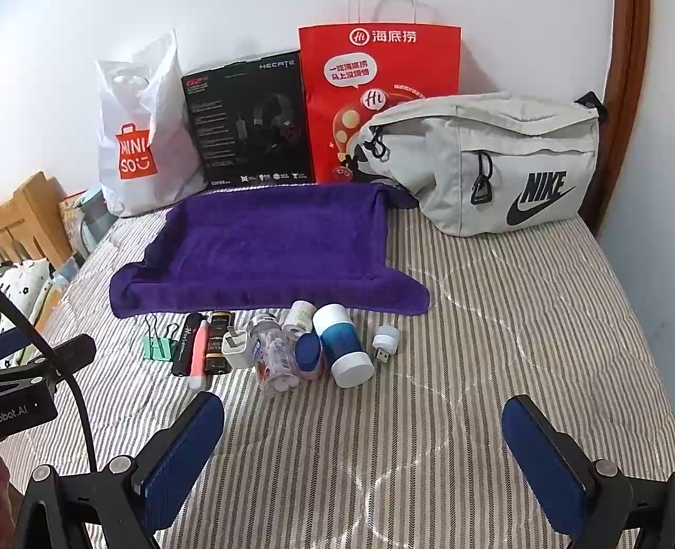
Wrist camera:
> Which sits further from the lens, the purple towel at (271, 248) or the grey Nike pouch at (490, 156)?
The purple towel
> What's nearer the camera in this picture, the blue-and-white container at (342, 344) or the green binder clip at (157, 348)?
The blue-and-white container
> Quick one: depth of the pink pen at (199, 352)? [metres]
0.318 m
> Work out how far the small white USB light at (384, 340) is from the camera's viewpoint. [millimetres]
296 mm
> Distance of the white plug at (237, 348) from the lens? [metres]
0.298 m
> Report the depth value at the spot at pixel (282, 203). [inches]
19.5 in
